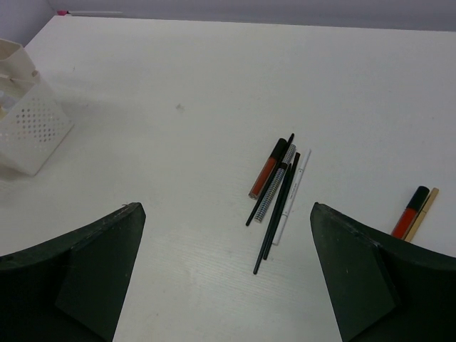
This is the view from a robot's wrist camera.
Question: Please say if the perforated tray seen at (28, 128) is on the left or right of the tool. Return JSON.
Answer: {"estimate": "left"}

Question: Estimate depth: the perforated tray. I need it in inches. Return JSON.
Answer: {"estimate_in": 17.2}

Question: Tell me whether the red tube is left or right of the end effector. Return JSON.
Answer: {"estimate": "right"}

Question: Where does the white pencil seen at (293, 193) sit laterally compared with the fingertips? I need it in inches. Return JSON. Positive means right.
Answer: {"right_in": 3.6}

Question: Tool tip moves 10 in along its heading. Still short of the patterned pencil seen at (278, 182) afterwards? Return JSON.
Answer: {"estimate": false}

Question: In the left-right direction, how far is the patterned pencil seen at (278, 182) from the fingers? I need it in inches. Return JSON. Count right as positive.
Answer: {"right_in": 2.8}

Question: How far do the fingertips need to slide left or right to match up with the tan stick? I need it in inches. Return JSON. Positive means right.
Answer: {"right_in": 9.5}

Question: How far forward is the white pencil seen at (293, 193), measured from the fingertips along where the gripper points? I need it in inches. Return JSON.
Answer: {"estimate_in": 5.6}

